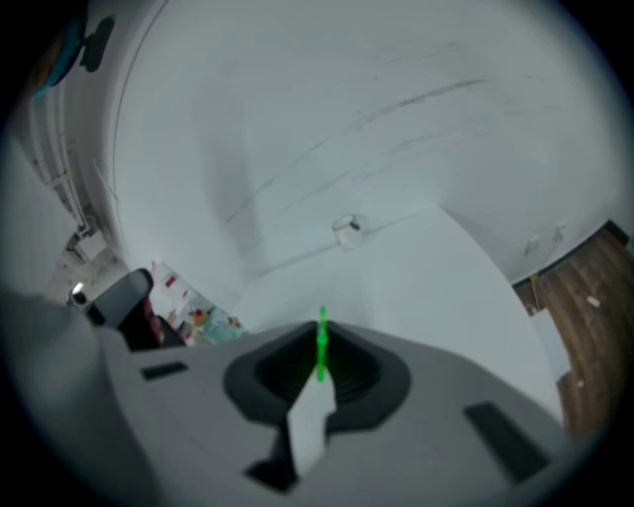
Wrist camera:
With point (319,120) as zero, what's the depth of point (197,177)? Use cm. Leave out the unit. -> 15.3
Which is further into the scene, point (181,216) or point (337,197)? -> point (181,216)
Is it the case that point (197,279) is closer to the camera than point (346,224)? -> no
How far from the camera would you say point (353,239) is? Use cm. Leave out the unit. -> 43.3
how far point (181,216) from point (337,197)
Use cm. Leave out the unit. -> 80.3
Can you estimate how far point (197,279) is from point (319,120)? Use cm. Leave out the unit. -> 142.7
